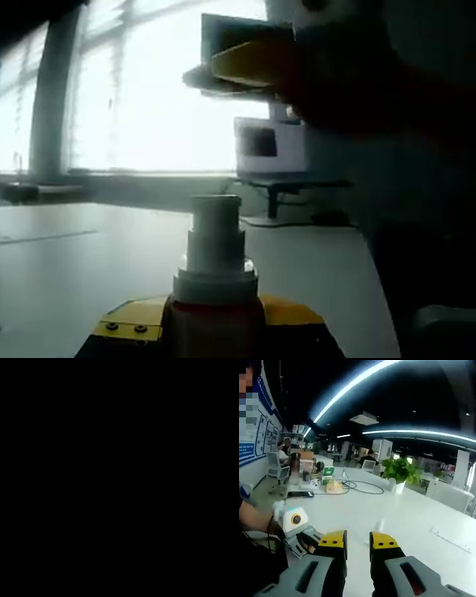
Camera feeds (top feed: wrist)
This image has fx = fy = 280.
nearer of pixel (x=175, y=101) and pixel (x=84, y=7) ... pixel (x=175, y=101)
more remote of pixel (x=25, y=40) and pixel (x=88, y=24) ... pixel (x=25, y=40)
depth reading for pixel (x=67, y=118) ... 2.03 metres
Euclidean pixel (x=67, y=118)–pixel (x=87, y=107) ... 0.27 metres
farthest of pixel (x=87, y=107) and pixel (x=209, y=328) ... pixel (x=87, y=107)
distance pixel (x=209, y=328) to pixel (x=175, y=101) ... 1.70 metres
